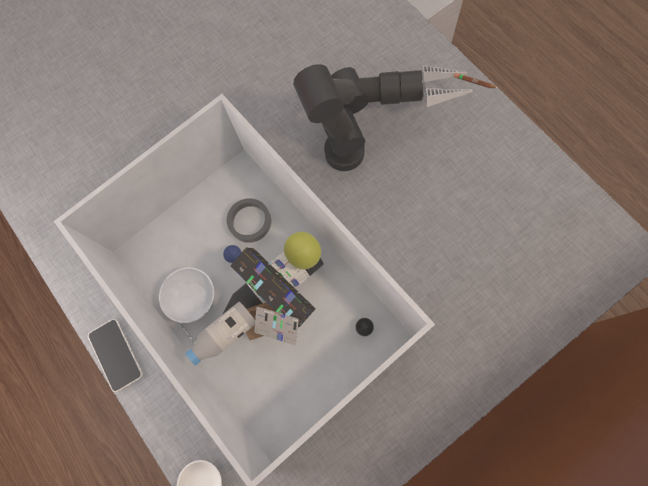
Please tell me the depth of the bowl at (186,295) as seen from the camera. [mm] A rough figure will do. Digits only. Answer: 1137
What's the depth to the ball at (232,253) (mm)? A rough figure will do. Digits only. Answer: 1121
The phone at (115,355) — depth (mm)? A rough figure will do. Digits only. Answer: 1109
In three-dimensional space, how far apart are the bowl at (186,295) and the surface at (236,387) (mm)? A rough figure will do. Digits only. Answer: 228
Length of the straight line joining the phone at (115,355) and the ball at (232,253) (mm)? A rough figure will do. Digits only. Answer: 329
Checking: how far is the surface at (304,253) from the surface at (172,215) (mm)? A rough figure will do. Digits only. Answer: 378
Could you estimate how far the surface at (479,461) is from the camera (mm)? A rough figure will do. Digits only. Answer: 1194
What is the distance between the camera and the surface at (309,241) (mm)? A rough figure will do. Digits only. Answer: 1007
